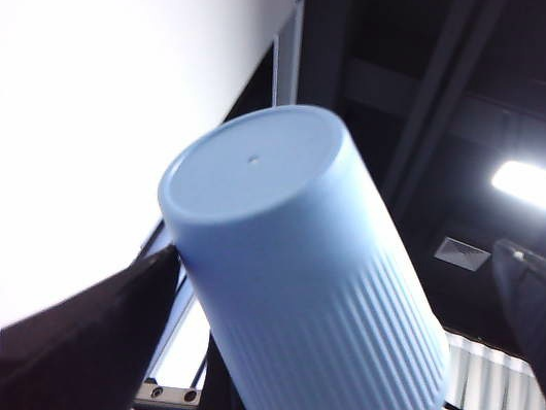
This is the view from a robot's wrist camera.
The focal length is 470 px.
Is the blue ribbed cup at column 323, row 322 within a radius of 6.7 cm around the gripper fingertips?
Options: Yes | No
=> Yes
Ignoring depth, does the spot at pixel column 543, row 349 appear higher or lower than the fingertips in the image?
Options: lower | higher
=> lower
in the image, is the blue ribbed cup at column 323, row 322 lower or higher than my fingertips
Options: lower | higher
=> lower
